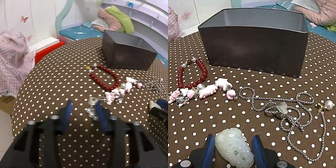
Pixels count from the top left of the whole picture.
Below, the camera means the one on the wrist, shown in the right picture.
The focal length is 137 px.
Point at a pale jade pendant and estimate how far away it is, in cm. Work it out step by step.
Location: (234, 150)
Endpoints: (220, 155), (248, 143)
Span in the image = √((248 − 220)² + (155 − 143)²) = 30 px
True span ≈ 2.8 cm
Distance = focal length × true span / span in the image = 137 × 2.8 / 30 = 12.8 cm
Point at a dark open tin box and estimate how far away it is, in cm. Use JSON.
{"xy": [255, 48], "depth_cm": 16.1}
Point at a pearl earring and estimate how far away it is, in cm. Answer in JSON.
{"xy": [327, 105], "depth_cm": 13.2}
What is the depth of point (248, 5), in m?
1.212
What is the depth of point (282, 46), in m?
0.144
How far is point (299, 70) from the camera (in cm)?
16.2
